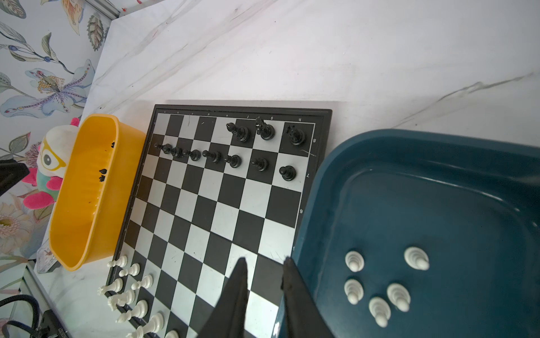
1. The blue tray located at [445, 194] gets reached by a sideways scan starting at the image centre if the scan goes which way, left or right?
Right
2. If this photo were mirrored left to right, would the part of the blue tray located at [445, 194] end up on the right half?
No
